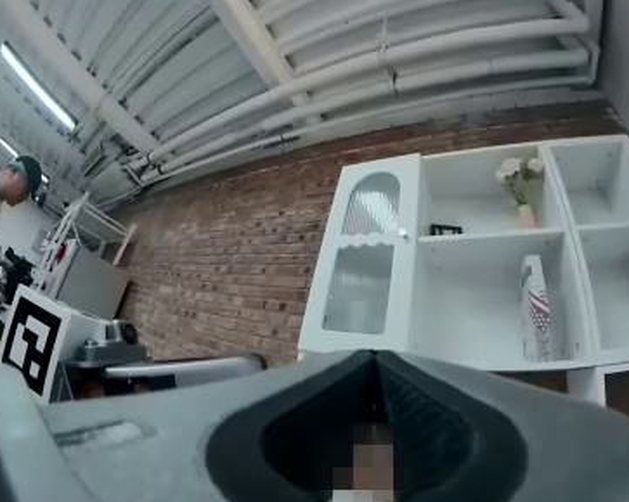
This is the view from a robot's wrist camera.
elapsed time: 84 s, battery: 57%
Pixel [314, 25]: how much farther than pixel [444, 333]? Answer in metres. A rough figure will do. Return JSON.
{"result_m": 0.6}
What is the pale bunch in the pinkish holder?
It is a bouquet of flowers in a vase.
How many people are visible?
One person
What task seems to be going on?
Gripper work near a cabinet
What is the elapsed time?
84 s
